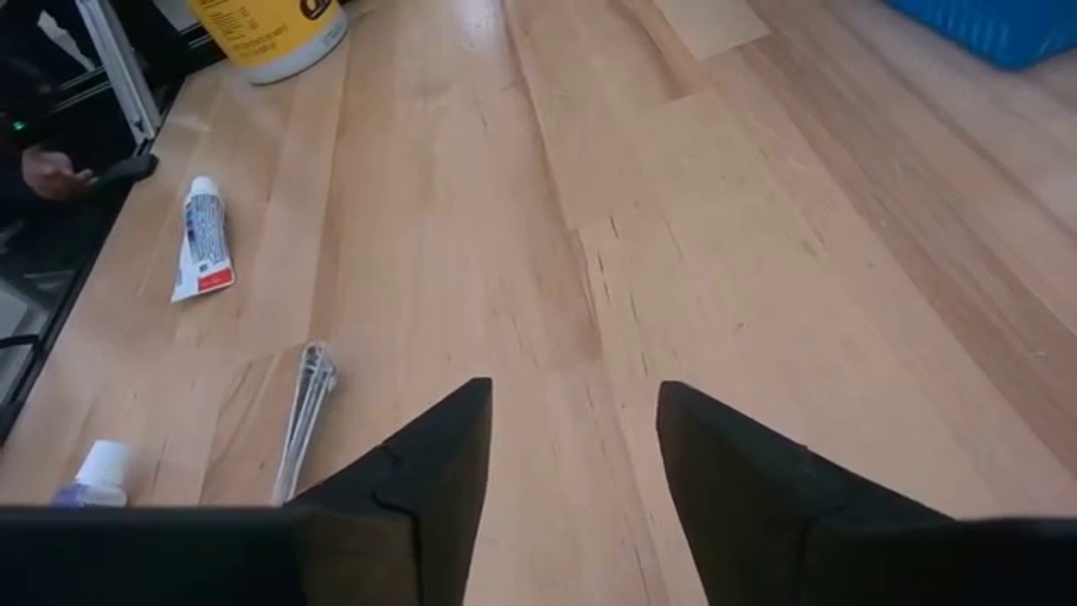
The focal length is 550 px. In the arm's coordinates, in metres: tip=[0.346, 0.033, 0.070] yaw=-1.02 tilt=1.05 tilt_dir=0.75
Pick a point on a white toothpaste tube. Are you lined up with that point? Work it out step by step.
White toothpaste tube: at (204, 275)
Where the gripper would land if it went straight down: (654, 521)
Offset right in the picture ≈ -0.243 m
Offset up in the picture ≈ 0.161 m
Picture right, in the arm's axes = (cos(yaw), sin(yaw)) = (cos(-1.02), sin(-1.02)) = (0.523, -0.852)
Picture up, in the arm's axes = (-sin(yaw), cos(yaw)) = (0.852, 0.523)
Move = offset right * picture right + offset up * picture up = -0.243 * (0.523, -0.852) + 0.161 * (0.852, 0.523) = (0.010, 0.291) m
Target = tip + move = (0.346, 0.033) + (0.010, 0.291) = (0.356, 0.324) m
Length of the move = sqrt(0.010^2 + 0.291^2) = 0.291 m
Lined up (within 0.02 m)? 0.291 >= 0.02, so no
